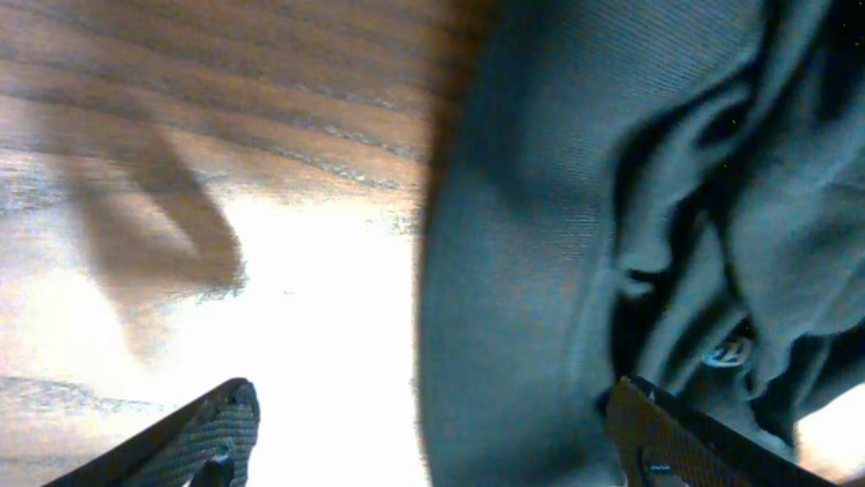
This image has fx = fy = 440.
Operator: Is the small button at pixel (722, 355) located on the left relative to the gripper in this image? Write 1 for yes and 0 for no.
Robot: 0
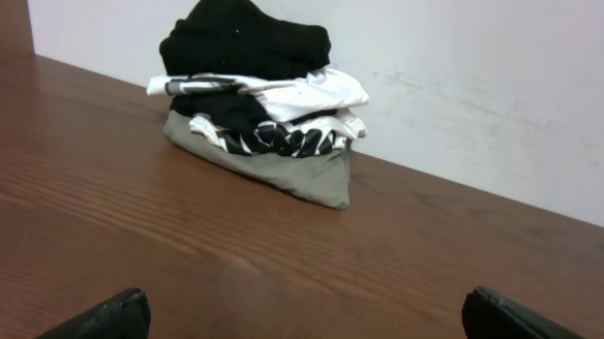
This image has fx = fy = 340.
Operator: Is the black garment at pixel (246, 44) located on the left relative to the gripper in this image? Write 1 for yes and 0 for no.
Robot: 1
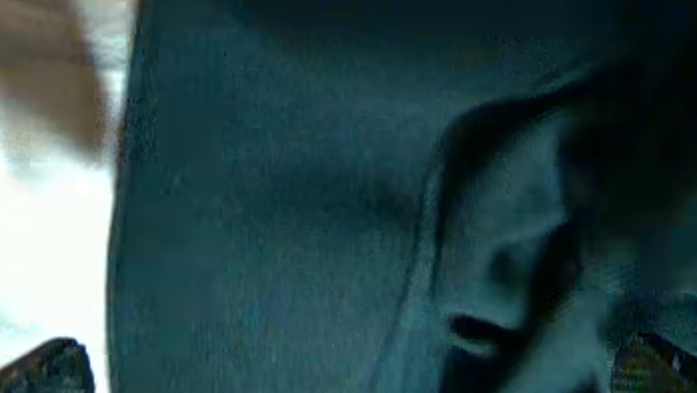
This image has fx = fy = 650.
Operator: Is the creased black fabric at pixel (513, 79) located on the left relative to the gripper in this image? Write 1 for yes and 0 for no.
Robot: 0
